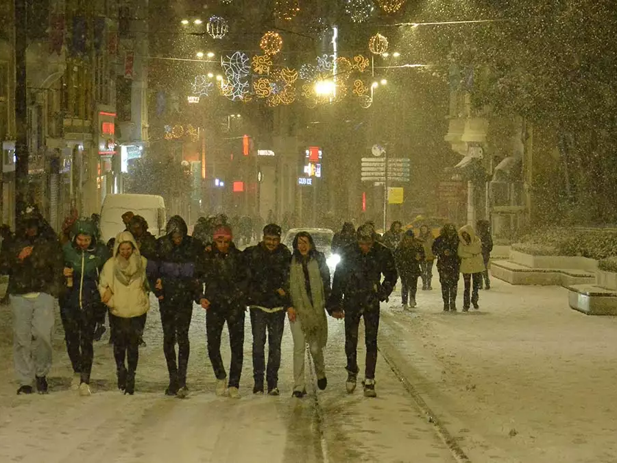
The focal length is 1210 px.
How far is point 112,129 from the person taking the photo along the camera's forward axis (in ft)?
177

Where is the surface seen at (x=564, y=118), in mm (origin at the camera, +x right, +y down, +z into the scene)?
(7440, -3288, 35262)

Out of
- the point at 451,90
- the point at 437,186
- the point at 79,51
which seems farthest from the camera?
the point at 437,186

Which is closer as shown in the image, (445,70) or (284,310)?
(284,310)

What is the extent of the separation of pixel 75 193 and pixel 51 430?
131ft

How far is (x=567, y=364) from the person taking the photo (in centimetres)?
1558

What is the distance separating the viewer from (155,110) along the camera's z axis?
257 ft

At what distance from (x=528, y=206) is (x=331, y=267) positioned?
58.6 ft

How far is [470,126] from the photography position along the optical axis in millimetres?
54296

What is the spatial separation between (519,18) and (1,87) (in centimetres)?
1491

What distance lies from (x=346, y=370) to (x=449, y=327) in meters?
6.49

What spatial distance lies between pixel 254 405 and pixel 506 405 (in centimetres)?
254

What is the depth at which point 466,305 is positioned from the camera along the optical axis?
77.6ft

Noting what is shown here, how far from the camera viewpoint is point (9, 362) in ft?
49.1

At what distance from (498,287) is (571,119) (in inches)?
276

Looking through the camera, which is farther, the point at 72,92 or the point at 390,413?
the point at 72,92

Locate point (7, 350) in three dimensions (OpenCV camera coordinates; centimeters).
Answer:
(-408, 162, 1623)

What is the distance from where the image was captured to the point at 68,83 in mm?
46997

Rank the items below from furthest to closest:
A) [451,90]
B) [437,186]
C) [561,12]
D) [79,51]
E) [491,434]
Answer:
[437,186]
[451,90]
[79,51]
[561,12]
[491,434]

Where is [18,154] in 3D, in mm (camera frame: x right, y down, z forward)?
(-5661, -1501, 23408)

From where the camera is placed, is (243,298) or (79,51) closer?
(243,298)

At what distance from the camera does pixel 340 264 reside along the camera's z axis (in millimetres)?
12984

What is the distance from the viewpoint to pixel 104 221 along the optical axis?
3351cm
